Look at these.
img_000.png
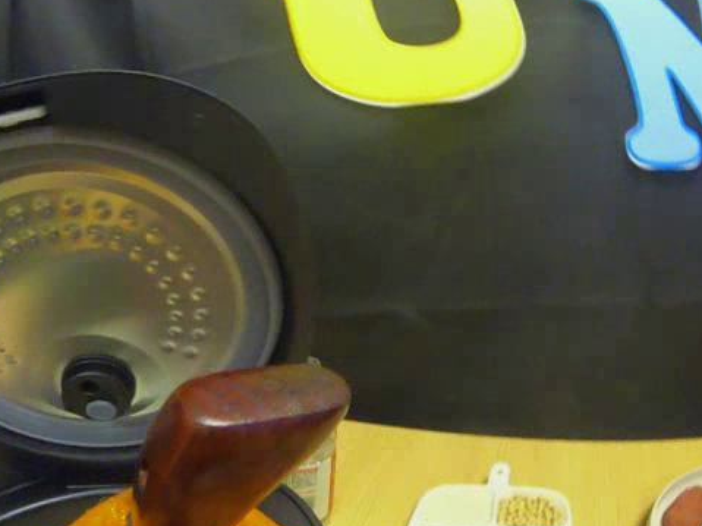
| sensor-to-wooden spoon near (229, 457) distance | 70 millimeters |
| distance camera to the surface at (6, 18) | 643 millimeters |
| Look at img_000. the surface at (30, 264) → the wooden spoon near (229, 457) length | 153 millimeters |
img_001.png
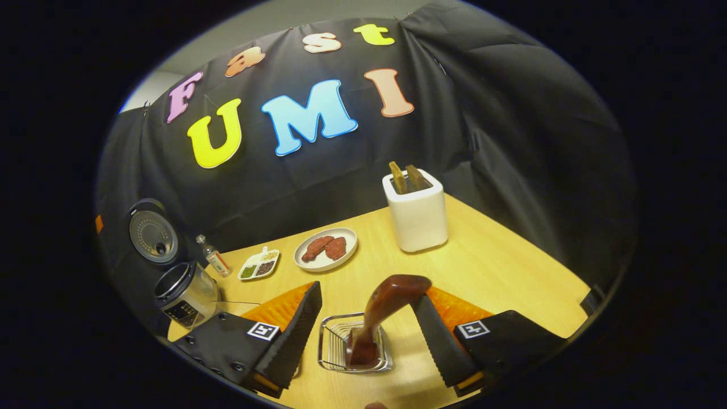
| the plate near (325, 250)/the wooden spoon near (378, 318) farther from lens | the plate |
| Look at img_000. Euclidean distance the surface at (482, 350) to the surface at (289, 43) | 543 millimeters |
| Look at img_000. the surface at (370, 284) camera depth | 647 millimeters |
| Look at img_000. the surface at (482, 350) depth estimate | 633 millimeters |
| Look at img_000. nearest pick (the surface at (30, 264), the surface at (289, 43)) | the surface at (30, 264) |
